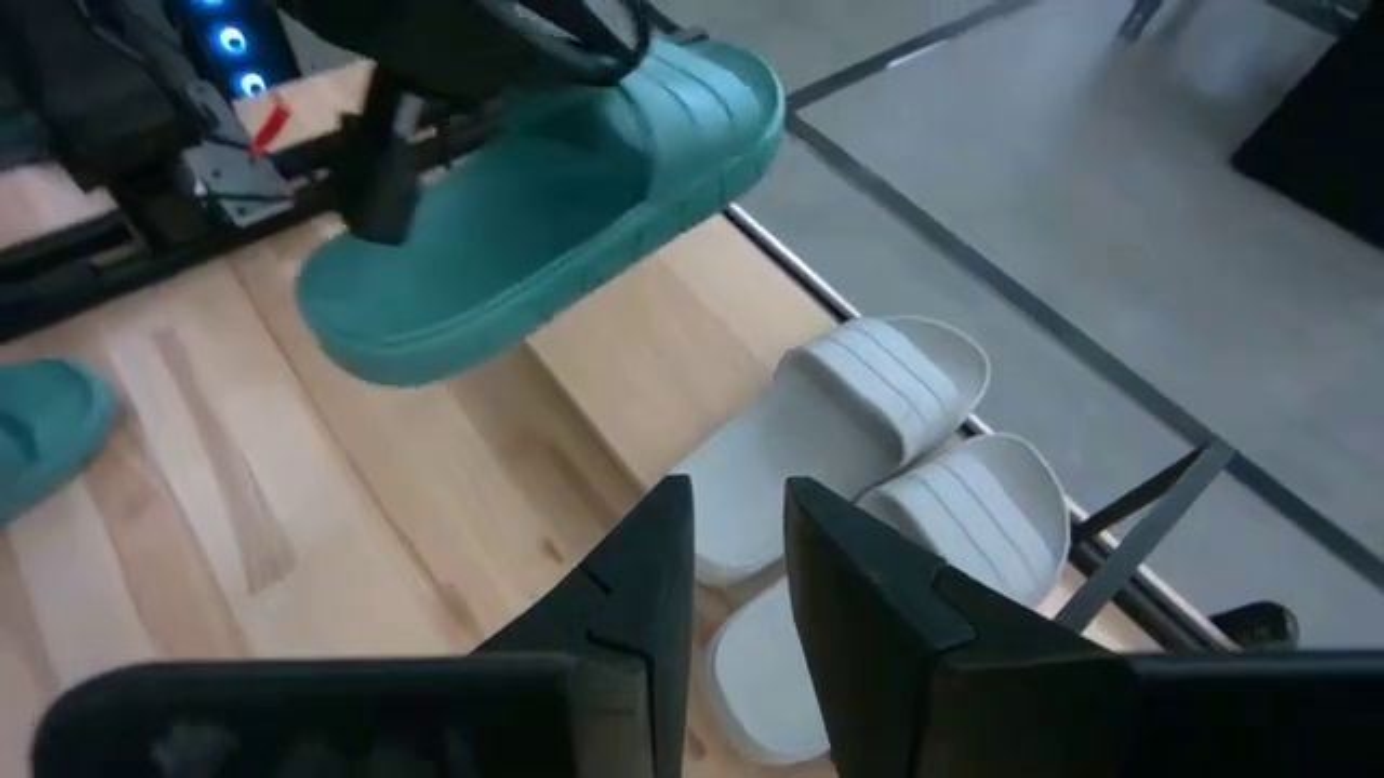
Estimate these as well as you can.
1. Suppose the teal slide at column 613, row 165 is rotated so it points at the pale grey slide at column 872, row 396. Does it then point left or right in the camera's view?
right
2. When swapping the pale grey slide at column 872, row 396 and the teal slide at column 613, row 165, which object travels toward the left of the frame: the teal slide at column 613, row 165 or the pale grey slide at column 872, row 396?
the pale grey slide
